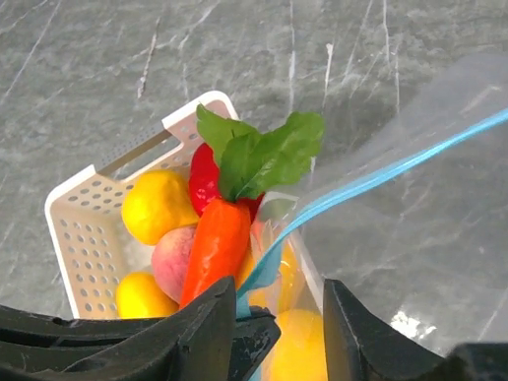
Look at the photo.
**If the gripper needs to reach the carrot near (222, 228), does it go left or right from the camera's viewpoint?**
left

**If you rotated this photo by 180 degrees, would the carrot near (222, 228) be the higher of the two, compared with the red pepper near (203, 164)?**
yes

